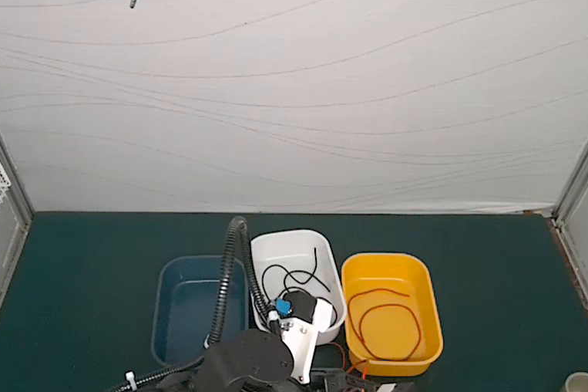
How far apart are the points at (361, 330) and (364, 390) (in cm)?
43.2
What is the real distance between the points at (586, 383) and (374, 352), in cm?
34.8
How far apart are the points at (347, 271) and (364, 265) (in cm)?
3.7
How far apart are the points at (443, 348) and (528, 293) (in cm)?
28.5
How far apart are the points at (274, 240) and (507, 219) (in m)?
0.55
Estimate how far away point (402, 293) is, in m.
1.11
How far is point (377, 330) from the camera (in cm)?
103.3
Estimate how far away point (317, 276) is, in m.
1.12
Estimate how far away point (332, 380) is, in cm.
53.4
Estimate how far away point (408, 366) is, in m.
1.00
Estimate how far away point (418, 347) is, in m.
1.02
